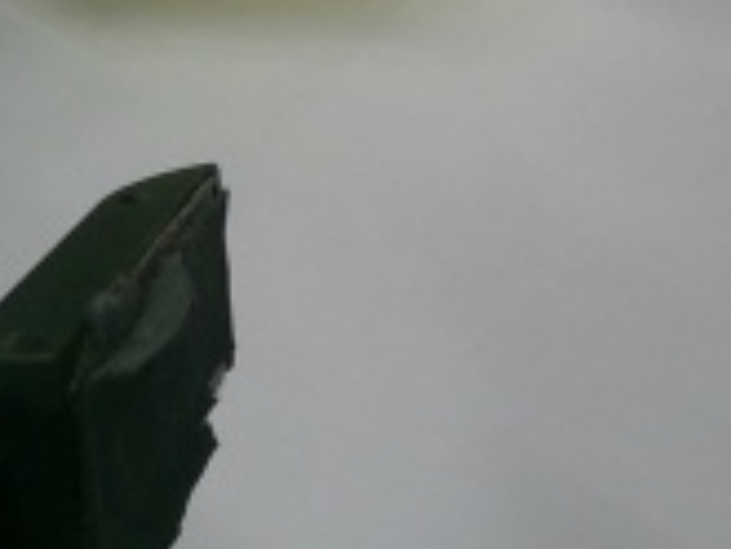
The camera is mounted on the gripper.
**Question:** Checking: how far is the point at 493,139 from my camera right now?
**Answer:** 240 mm

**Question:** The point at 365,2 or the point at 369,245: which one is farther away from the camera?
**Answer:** The point at 365,2

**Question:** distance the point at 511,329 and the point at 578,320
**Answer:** 15 mm

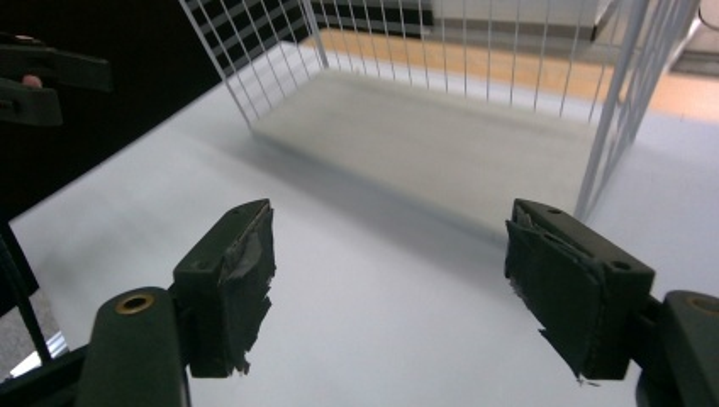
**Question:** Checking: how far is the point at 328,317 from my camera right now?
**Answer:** 290 mm

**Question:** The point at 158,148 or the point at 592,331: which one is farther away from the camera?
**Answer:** The point at 158,148

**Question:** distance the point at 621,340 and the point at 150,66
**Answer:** 1295 mm

